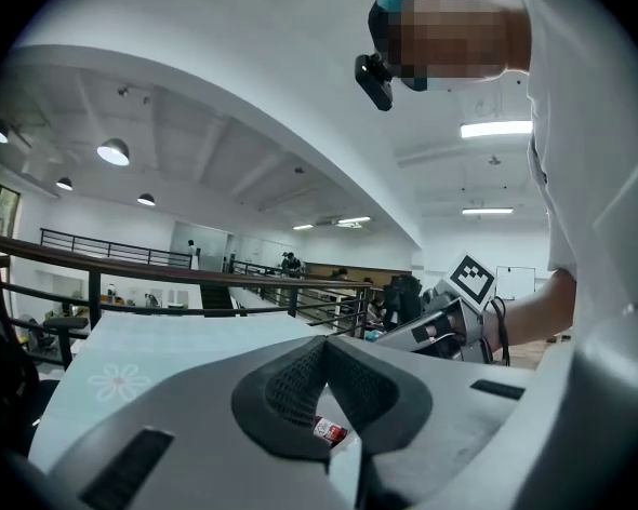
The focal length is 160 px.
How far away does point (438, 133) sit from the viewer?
6.642ft

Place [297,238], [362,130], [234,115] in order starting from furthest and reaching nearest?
[297,238], [362,130], [234,115]

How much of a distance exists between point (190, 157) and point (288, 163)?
2797 millimetres

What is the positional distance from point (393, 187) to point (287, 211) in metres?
4.556

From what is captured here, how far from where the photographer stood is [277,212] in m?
6.579

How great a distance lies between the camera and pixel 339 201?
5.065 metres

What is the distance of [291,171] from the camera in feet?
12.954

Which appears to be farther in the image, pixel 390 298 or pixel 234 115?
pixel 390 298

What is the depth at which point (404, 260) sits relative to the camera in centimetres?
486.3

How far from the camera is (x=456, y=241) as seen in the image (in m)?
3.963

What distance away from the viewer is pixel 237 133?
2.757 m

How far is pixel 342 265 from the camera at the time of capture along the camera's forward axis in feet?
19.228

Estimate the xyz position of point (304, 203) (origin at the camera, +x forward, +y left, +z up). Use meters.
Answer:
(5.610, 0.521, 1.814)

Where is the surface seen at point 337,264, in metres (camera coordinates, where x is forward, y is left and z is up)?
(5.940, -0.692, -0.339)

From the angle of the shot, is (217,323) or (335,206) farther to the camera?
(335,206)

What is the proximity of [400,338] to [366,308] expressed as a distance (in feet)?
7.371

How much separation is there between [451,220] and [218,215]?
7.892 meters

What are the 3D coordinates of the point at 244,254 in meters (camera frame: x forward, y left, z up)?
(6.044, 2.867, 0.024)

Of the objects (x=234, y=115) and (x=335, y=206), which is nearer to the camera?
(x=234, y=115)

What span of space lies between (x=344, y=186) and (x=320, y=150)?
2.085 feet

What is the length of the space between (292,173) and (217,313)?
4.043 metres

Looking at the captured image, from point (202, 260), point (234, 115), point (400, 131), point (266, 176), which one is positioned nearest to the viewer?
point (234, 115)

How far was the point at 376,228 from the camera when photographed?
538.7 centimetres
